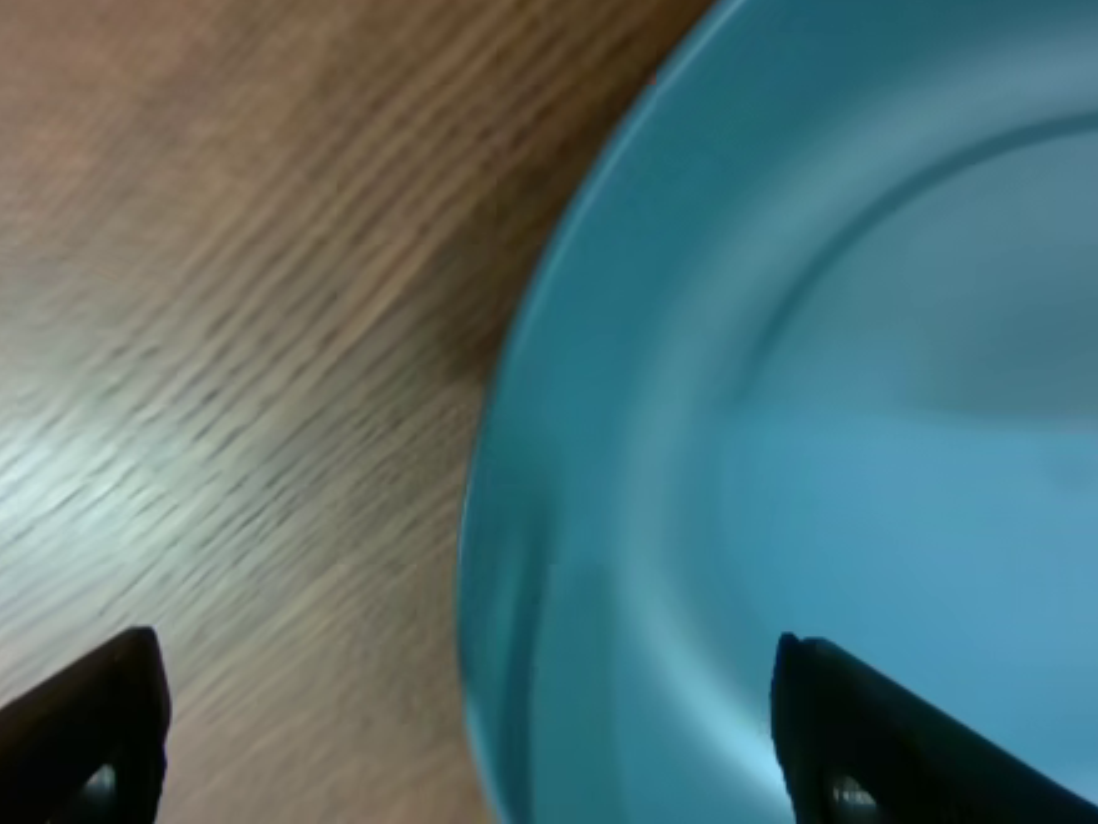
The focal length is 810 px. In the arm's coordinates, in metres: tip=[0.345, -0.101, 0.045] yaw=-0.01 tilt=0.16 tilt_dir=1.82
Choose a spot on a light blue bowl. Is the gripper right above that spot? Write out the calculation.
Light blue bowl: at (892, 408)
Going straight down, the gripper lands at: (500, 511)
Offset right in the picture ≈ 0.067 m
Offset up in the picture ≈ 0.017 m
Picture right, in the arm's axes = (cos(yaw), sin(yaw)) = (cos(-0.01), sin(-0.01)) = (1.000, -0.010)
Picture up, in the arm's axes = (-sin(yaw), cos(yaw)) = (0.010, 1.000)
Move = offset right × picture right + offset up × picture up = 0.067 × (1.000, -0.010) + 0.017 × (0.010, 1.000) = (0.067, 0.016) m
Target = tip + move = (0.345, -0.101) + (0.067, 0.016) = (0.412, -0.085) m
Distance to move = √(0.067² + 0.016²) = 0.069 m
Lined up (within 0.02 m)? 0.069 ≥ 0.02, so no
